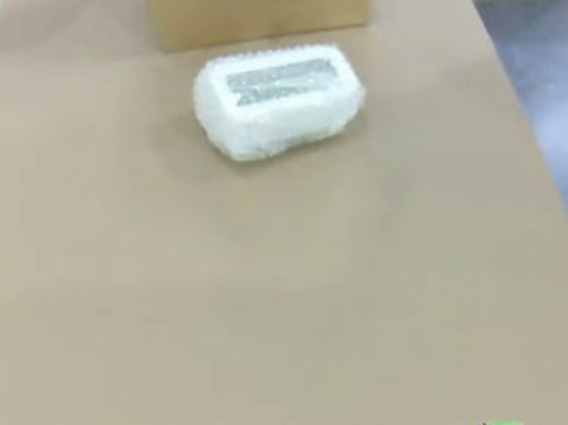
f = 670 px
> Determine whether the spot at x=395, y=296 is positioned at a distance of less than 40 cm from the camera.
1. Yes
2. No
2. No
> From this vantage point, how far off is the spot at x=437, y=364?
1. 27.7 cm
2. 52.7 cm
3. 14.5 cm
2. 52.7 cm
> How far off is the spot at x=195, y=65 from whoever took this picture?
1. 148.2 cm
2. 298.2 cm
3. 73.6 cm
3. 73.6 cm
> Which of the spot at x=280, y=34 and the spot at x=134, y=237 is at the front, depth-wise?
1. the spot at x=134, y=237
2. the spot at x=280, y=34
1. the spot at x=134, y=237
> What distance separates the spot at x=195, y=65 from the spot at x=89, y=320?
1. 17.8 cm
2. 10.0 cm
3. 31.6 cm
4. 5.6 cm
3. 31.6 cm
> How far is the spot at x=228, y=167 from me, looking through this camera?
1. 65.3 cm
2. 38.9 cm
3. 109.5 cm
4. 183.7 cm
1. 65.3 cm
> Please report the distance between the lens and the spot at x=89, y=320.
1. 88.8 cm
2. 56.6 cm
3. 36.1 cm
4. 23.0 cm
2. 56.6 cm
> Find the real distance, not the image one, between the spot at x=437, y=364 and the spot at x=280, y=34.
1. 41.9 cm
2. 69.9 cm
1. 41.9 cm
